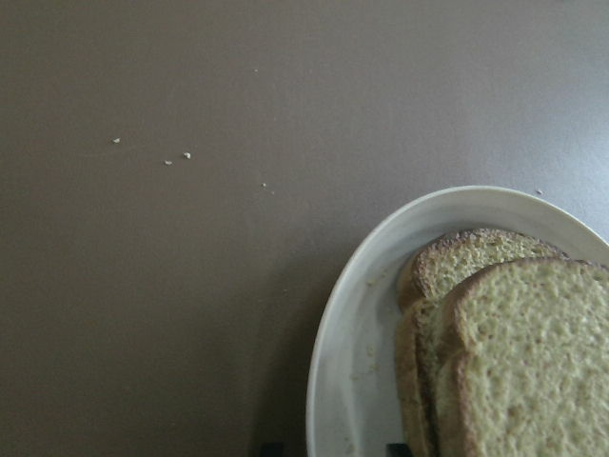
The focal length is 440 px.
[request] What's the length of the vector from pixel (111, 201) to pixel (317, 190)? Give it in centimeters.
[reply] 8.9
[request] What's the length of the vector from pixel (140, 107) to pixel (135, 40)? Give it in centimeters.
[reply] 3.5
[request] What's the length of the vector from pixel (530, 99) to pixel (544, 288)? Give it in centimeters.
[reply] 16.9
